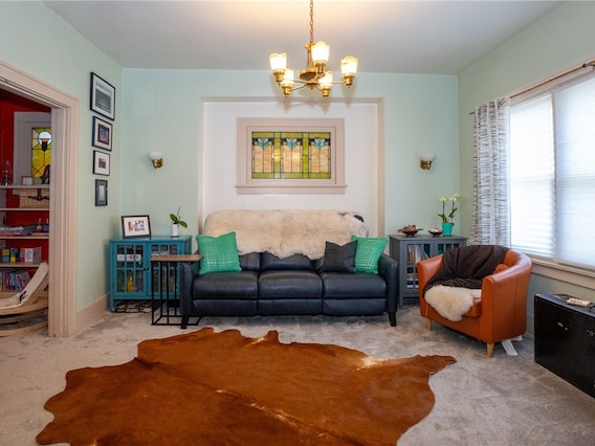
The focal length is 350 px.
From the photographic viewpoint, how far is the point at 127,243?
3.97 m

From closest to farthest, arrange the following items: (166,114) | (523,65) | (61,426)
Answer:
(61,426) → (523,65) → (166,114)

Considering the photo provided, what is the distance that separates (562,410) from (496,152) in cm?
246

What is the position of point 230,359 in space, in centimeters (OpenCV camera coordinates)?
(-52, 107, 272)

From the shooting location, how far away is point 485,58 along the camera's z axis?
4079 mm

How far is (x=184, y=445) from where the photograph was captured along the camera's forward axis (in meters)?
1.72

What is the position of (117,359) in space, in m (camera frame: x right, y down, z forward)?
(-1.42, 1.08, 2.72)

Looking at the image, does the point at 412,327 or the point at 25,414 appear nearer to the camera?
the point at 25,414

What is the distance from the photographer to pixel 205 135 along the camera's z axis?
15.5 ft

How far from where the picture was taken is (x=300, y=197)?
4.76 m

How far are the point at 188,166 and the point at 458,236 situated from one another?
354cm

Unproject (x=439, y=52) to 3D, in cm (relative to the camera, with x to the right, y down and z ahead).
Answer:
(158, -190, 398)

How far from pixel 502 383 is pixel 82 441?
2.59 metres

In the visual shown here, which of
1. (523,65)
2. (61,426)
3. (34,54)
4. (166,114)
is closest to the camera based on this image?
(61,426)

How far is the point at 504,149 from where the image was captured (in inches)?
144

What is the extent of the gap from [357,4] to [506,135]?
2.00m

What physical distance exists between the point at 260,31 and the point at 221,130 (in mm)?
1572

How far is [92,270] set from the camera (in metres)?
3.75

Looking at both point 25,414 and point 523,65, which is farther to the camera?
point 523,65

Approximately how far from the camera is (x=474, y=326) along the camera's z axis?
2933mm

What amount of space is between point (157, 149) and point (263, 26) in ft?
6.74

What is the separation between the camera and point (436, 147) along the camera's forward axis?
466 centimetres

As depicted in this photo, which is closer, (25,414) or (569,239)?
(25,414)
